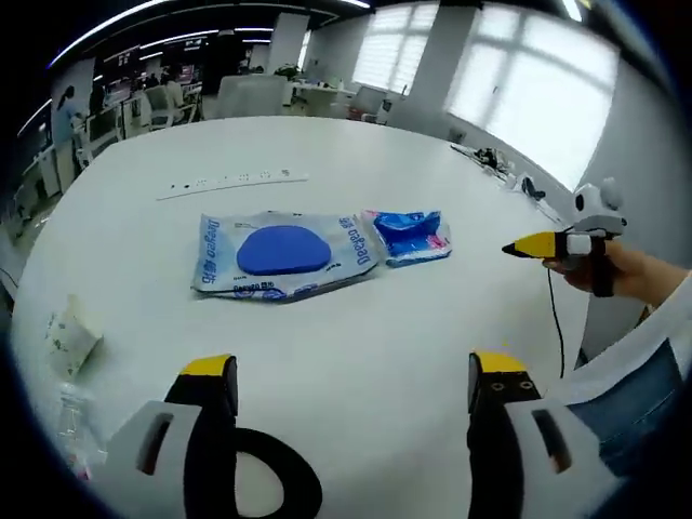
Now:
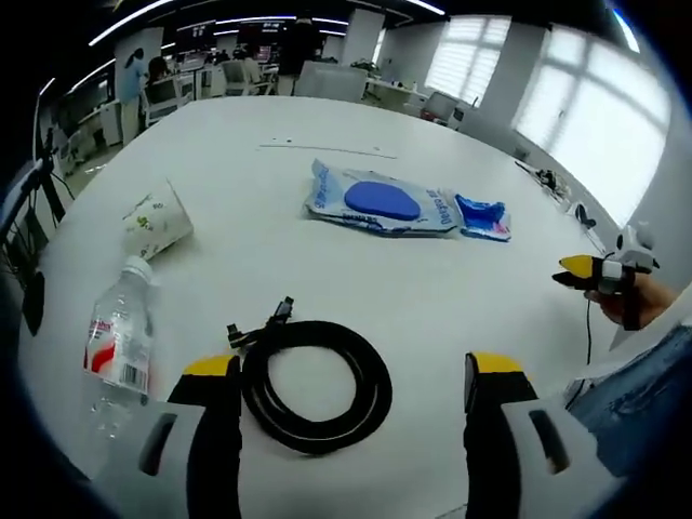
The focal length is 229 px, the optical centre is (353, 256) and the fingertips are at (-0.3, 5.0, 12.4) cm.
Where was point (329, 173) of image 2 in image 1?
[219, 229]
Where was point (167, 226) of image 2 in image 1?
[75, 345]
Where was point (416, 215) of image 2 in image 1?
[326, 261]
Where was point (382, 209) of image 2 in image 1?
[281, 266]
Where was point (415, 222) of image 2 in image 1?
[324, 271]
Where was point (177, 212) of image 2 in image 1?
[78, 331]
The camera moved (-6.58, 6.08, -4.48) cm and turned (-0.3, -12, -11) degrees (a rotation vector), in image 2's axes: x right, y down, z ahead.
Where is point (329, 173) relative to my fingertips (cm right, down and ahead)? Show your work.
Same point in image 1: (219, 229)
Lens distortion: too large to triangulate
Depth ≈ 31.6 cm
Right of the camera ≈ -3.5 cm
Down from the camera ≈ -12.1 cm
Offset = (right, down, depth) − fingertips = (-3.5, -12.1, 31.6) − (-0.3, 5.0, 12.4) = (-3.2, -17.1, 19.2) cm
Would the fingertips close on that exact spot? no
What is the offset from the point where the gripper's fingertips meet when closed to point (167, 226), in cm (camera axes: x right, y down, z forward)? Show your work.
Same point in image 1: (75, 345)
Lens distortion: too large to triangulate
Depth ≈ 16.2 cm
Right of the camera ≈ -17.7 cm
Down from the camera ≈ -2.9 cm
Offset = (right, down, depth) − fingertips = (-17.7, -2.9, 16.2) − (-0.3, 5.0, 12.4) = (-17.4, -7.9, 3.8) cm
Would the fingertips close on that exact spot? no
